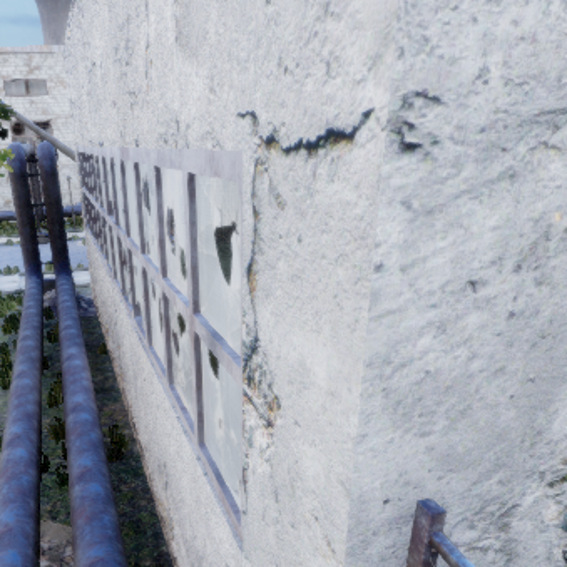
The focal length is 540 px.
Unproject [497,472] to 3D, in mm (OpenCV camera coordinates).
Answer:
(827, 755, 2181)

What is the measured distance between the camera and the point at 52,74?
3780 centimetres

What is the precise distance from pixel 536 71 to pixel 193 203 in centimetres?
260

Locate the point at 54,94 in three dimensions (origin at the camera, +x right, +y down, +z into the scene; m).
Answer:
(-16.20, -13.06, 38.06)

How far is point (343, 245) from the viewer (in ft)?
6.16

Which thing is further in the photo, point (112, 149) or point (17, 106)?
point (17, 106)

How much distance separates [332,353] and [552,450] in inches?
39.9

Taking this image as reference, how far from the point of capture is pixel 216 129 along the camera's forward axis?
3.08m

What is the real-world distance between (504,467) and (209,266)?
8.17 meters

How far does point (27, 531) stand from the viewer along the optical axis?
5333 mm

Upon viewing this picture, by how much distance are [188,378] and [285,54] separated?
27.4ft

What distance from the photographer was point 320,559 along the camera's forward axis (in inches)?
86.7

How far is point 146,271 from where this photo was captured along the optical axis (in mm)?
6559

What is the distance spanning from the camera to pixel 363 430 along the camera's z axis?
187cm

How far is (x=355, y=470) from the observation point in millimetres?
1905

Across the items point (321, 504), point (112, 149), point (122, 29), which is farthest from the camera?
point (112, 149)

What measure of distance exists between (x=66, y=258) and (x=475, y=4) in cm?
1789

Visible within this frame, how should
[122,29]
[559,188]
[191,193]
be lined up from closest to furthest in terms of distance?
[559,188], [191,193], [122,29]

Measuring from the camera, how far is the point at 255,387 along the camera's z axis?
2.82m

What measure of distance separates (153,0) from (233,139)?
2113 mm

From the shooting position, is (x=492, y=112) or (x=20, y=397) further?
(x=20, y=397)

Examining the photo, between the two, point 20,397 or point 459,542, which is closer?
point 459,542

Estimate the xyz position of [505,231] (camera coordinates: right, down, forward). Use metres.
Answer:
(0.68, -0.14, 1.89)
